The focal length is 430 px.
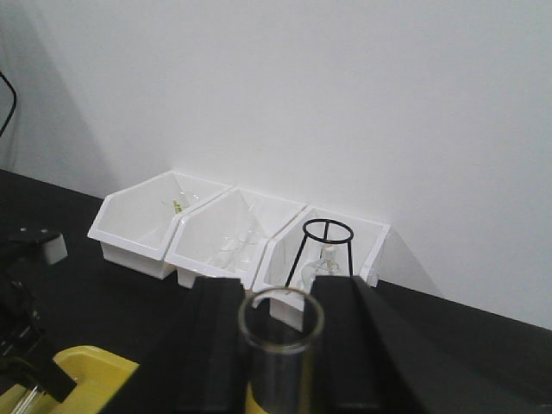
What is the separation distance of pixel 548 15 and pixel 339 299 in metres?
0.664

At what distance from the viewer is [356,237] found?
0.774m

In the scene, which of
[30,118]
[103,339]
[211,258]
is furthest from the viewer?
[30,118]

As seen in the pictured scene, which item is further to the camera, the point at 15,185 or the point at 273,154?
the point at 15,185

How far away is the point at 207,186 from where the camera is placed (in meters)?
0.888

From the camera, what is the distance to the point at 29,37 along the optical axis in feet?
3.197

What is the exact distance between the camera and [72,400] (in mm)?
491

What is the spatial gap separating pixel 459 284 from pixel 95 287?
618 mm

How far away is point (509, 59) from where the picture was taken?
0.626 meters

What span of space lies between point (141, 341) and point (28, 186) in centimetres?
67.5

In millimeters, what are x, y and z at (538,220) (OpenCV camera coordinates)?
(410, 42, 672)

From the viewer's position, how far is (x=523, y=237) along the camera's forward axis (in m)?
0.688

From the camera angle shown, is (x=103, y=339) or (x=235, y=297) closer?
(x=235, y=297)

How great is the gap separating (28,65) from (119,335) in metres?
0.732

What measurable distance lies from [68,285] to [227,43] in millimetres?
501

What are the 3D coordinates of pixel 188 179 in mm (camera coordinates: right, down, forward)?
(-187, -29, 906)

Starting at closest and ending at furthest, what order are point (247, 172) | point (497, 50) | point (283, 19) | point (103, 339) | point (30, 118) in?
point (103, 339) < point (497, 50) < point (283, 19) < point (247, 172) < point (30, 118)

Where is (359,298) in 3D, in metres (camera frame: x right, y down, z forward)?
(0.020, 0.026, 0.106)

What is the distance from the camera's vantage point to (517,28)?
0.610m

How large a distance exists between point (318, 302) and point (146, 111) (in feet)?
2.877

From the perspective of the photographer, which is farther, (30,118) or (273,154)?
(30,118)

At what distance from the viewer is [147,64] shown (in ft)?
2.856

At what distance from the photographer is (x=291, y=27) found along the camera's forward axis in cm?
73.3
